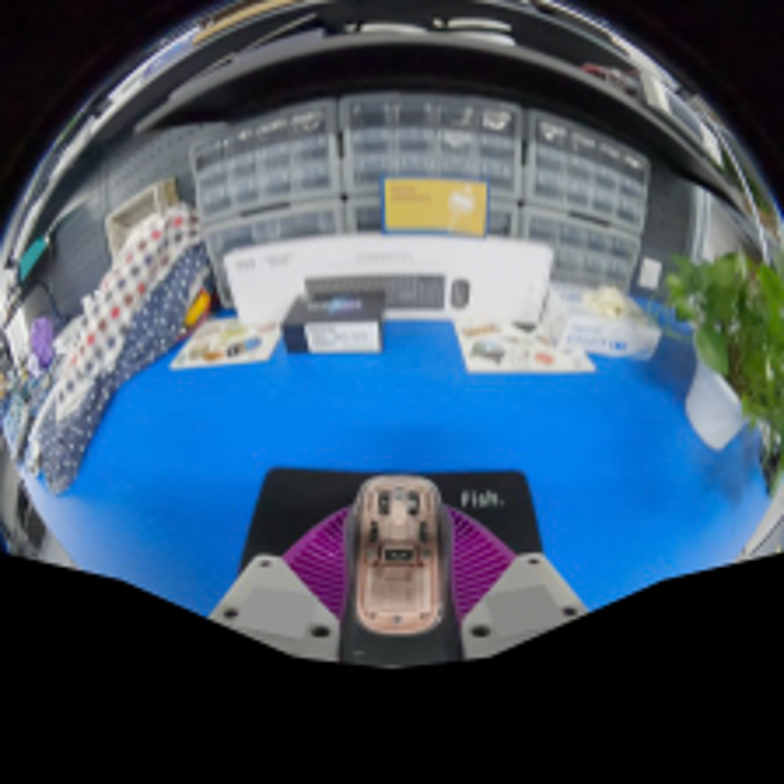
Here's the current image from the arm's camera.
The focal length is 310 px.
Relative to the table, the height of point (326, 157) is 28 cm.
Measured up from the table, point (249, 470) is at 0 cm.
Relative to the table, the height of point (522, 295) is 5 cm.
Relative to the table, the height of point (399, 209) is 19 cm.
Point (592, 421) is 0 cm above the table.
